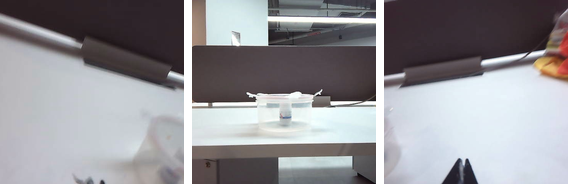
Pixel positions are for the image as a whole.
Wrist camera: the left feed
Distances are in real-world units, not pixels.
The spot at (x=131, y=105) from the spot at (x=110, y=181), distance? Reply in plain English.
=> A string stretched from the spot at (x=131, y=105) to the spot at (x=110, y=181) would measure 0.273 meters.
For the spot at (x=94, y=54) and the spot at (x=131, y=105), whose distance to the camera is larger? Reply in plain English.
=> Of the spot at (x=94, y=54) and the spot at (x=131, y=105), the camera is farther from the spot at (x=94, y=54).
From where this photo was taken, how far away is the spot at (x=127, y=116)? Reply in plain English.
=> The camera's distance to the spot at (x=127, y=116) comes out to 0.553 meters.
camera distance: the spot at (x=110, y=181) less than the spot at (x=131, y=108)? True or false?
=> True.
